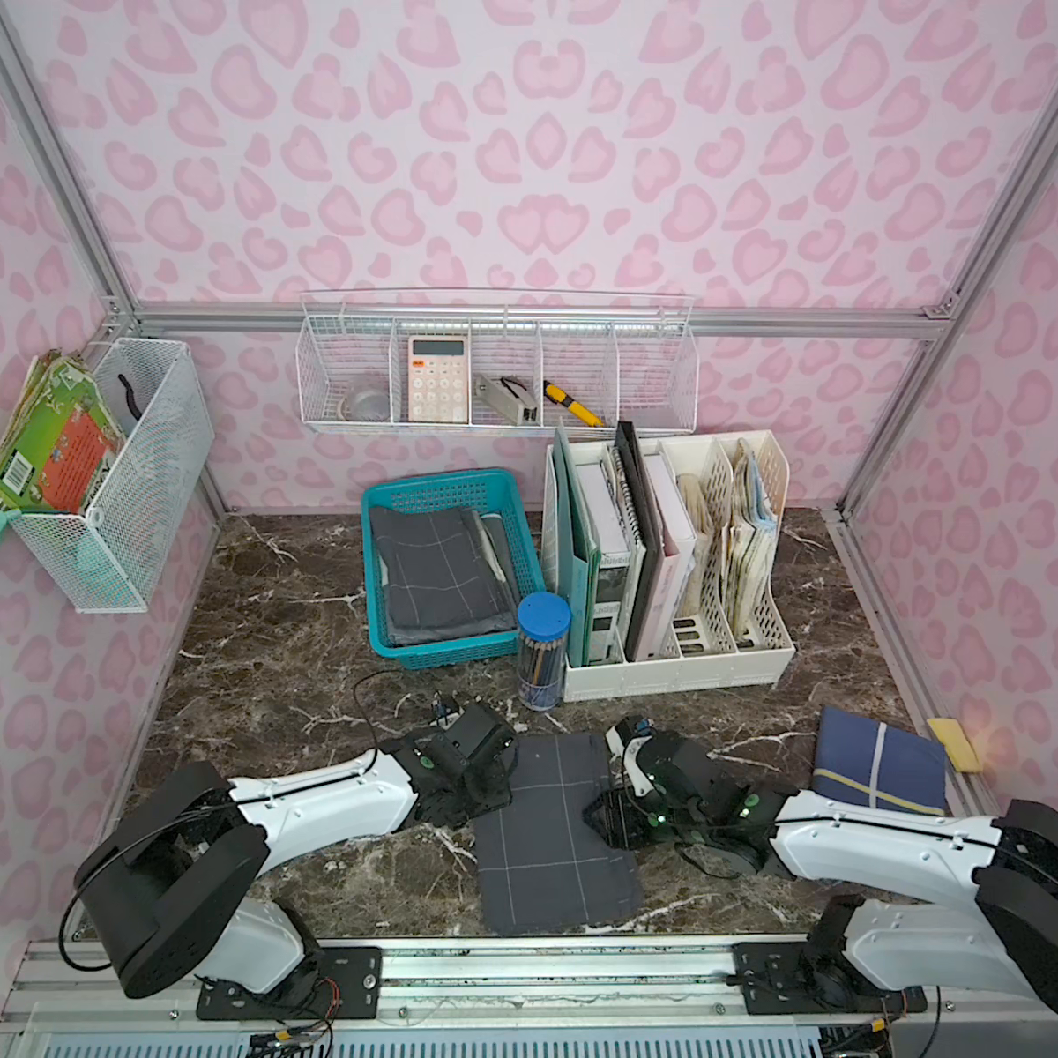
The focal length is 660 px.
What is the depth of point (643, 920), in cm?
79.3
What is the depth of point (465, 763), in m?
0.68
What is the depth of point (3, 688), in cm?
75.1
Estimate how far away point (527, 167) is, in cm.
84.1
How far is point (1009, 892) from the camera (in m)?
0.43
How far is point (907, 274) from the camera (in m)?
0.94
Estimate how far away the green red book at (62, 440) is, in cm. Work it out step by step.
Actual size ≈ 17.0 cm
Edge pixels: (35, 511), (89, 370)
Size in pixels = √((89 - 35)² + (511 - 370)²) = 151 px
Distance = focal length · actual size / size in pixels = 660 · 17.0 / 151 = 74.3 cm
